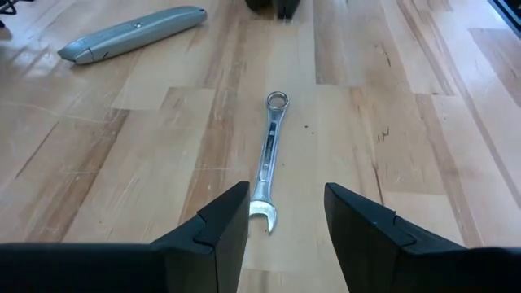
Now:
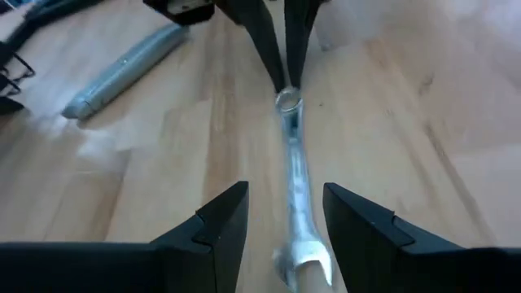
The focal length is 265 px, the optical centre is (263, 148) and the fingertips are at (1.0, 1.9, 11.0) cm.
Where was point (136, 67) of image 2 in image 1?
[149, 34]
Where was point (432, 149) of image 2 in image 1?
[376, 181]
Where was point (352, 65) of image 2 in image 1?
[336, 103]
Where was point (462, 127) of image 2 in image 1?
[398, 172]
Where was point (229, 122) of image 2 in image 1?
[228, 115]
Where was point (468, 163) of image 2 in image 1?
[395, 197]
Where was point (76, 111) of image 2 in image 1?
[75, 55]
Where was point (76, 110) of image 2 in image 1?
[75, 54]
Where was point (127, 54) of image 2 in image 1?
[144, 18]
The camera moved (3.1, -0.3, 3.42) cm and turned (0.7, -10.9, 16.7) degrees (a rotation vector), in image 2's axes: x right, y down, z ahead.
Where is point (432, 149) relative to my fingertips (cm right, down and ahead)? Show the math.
In image 1: (376, 181)
Lens distortion: small
With the camera's turn undone = (376, 181) rotated by (-0.7, 10.9, -16.7) degrees = (447, 143)
Shift in x = 447 - 432 = 15 px
Pixels from centre = 447 - 263 = 184 px
Depth = (focal length · move right - pixels from centre · move ahead) / shift = (265 · 3.1 - 184 · 3.42) / 15 = (821.5 - 629.28) / 15 = 192.22 / 15 = 12.8 cm
Right of the camera ≈ 8.3 cm
Down from the camera ≈ 0.0 cm
From the fingertips = (right, down, depth) - fingertips = (8.3, 0.0, 12.8) - (1.0, 1.9, 11.0) = (7.3, -1.9, 1.8) cm
Would the fingertips close on that exact spot? no
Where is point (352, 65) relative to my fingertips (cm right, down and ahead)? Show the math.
In image 1: (336, 103)
Lens distortion: small
With the camera's turn undone = (336, 103) rotated by (-0.7, 10.9, -16.7) degrees = (376, 75)
Shift in x = 376 - 352 = 24 px
Pixels from centre = 376 - 263 = 113 px
Depth = (focal length · move right - pixels from centre · move ahead) / shift = (265 · 3.1 - 113 · 3.42) / 24 = (821.5 - 386.46) / 24 = 435.04 / 24 = 18.1 cm
Right of the camera = (x - centre x) · depth / focal length = (352 - 263) · 18.1 / 265 = 6.1 cm
Down from the camera = (y - centre y) · depth / focal length = (65 - 148) · 18.1 / 265 = -5.7 cm
From the fingertips = (right, down, depth) - fingertips = (6.1, -5.7, 18.1) - (1.0, 1.9, 11.0) = (5.1, -7.6, 7.1) cm
Would the fingertips close on that exact spot? no
